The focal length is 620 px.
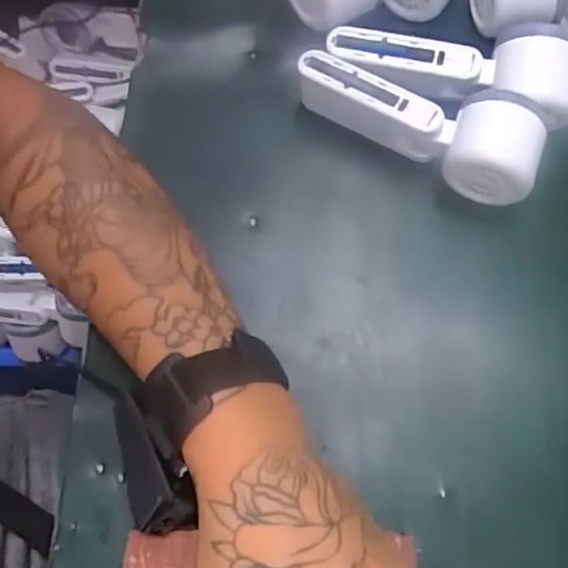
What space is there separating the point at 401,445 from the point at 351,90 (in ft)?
0.729

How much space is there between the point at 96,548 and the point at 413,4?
40.3cm

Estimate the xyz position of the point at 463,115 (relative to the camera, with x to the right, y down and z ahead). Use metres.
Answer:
(0.114, -0.107, 0.379)

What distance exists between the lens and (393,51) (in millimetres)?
391

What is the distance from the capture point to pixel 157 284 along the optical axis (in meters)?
0.309

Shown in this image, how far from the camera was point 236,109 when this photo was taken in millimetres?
439

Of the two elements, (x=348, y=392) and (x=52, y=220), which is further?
(x=348, y=392)

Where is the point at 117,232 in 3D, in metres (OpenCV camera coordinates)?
(-0.082, -0.026, 0.322)

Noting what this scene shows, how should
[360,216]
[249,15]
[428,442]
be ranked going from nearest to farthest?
1. [428,442]
2. [360,216]
3. [249,15]

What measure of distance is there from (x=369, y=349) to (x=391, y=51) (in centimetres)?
19.1

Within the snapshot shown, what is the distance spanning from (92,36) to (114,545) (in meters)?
0.601

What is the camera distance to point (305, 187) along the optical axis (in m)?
0.420

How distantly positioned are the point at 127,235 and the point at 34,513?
27.0 cm

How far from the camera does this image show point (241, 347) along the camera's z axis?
300 millimetres

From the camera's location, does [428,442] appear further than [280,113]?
No

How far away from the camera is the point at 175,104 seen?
447 millimetres

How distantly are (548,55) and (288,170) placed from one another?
0.186 m

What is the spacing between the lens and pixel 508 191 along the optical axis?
382 millimetres

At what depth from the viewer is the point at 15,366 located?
2.324ft

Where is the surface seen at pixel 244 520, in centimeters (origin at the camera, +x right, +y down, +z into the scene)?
(-1.5, 9.6, 25.6)

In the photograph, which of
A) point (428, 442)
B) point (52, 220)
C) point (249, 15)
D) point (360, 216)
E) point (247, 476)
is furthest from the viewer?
point (249, 15)

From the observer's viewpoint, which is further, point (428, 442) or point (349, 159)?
point (349, 159)

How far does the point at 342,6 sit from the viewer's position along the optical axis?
457 millimetres
